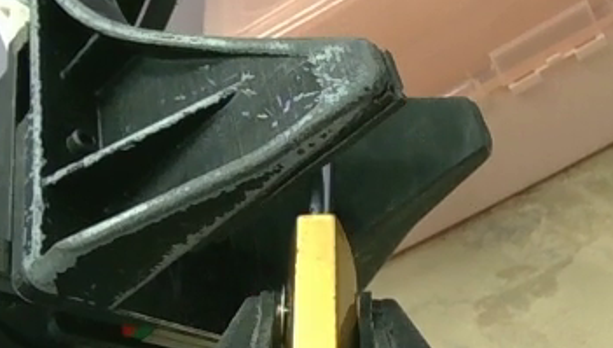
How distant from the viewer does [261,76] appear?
0.150 meters

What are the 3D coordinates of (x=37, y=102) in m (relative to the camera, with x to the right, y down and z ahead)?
(-0.062, -0.017, 0.179)

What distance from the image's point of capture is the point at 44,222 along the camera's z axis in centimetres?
15.7

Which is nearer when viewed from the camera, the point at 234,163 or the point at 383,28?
the point at 234,163

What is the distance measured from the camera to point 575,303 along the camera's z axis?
46.5cm

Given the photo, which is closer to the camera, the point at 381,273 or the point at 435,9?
the point at 435,9

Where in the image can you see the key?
[325,191]

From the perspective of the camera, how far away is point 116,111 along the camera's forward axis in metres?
0.184

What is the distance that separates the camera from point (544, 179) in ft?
1.809

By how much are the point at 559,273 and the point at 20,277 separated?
40.2 cm

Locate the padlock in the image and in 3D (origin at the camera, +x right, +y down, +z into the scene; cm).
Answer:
[320, 271], at (0.2, 1.6, 12.5)

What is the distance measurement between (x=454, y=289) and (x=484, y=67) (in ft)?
0.510

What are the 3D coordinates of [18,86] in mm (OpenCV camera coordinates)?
(-75, -23, 201)

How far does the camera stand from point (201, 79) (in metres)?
0.164

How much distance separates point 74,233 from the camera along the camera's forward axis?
0.160 m

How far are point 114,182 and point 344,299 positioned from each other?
2.64 inches

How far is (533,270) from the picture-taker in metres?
0.500

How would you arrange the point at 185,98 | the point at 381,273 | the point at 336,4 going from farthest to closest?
the point at 381,273
the point at 336,4
the point at 185,98

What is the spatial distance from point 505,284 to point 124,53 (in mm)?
380
